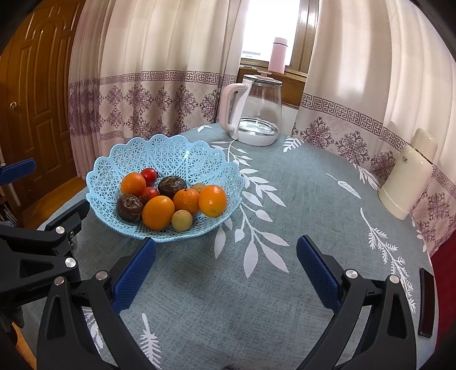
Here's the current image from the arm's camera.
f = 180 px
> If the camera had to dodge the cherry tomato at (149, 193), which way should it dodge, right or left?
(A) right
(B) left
(A)
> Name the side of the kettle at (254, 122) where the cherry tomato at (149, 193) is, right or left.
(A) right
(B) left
(B)
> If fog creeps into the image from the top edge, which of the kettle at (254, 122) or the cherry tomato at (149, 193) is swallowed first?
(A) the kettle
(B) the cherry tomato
(A)
